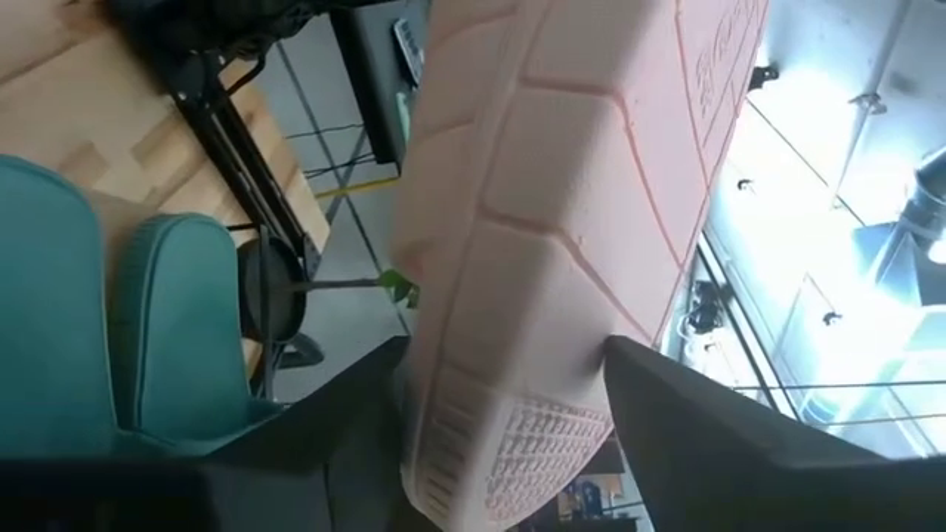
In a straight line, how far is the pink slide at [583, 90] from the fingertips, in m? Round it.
0.06 metres

